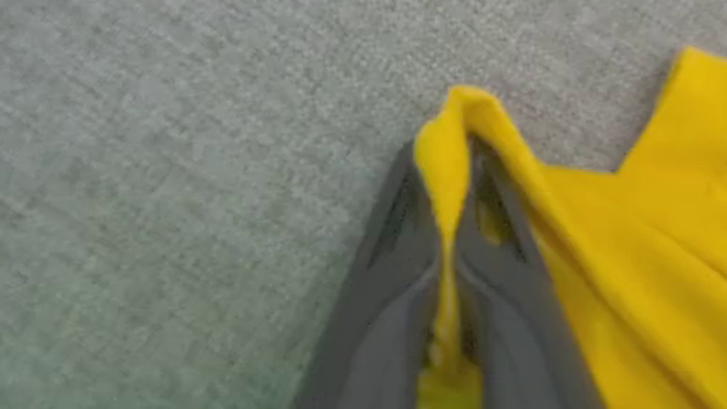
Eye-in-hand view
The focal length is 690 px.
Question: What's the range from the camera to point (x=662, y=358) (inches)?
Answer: I'd estimate 4 in.

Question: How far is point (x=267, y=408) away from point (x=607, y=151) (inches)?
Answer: I get 2 in.

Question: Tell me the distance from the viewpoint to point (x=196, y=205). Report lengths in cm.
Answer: It's 9 cm away.

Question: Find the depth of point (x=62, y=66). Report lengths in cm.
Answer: It's about 9 cm away.

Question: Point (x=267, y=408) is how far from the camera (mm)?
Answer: Maybe 93 mm.

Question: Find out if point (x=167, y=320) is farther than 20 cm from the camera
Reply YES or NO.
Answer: NO.

